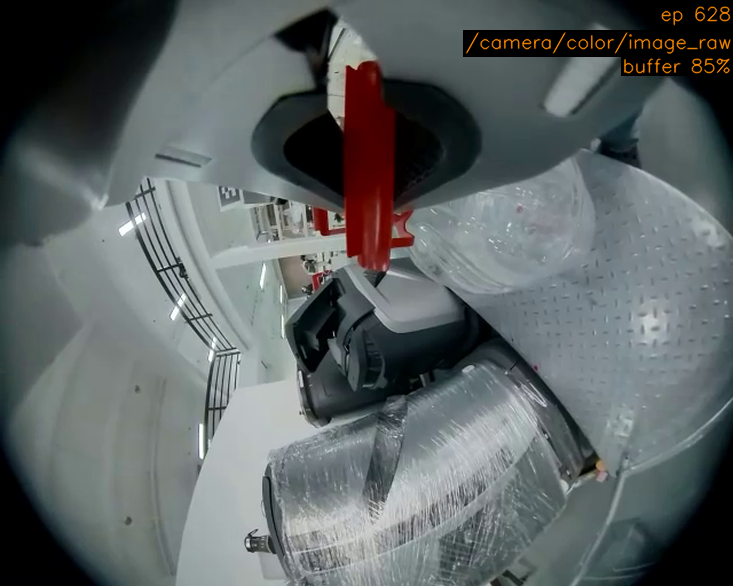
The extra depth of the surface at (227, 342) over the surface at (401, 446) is 3286 mm.
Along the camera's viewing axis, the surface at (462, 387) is 474 mm out.
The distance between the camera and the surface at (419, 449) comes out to 331 mm.
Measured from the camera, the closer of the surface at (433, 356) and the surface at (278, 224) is the surface at (433, 356).
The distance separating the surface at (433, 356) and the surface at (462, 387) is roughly 237 mm.
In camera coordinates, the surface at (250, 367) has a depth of 3348 mm.
